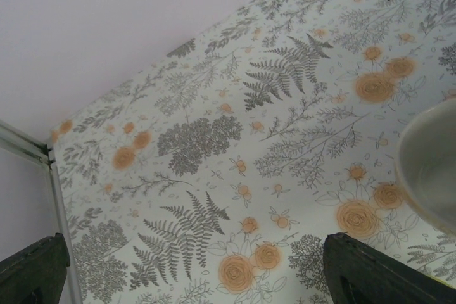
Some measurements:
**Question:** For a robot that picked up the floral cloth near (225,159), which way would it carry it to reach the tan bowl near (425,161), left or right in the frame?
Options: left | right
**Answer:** right

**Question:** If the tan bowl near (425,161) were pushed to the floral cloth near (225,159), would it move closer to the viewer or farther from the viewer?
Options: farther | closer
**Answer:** farther

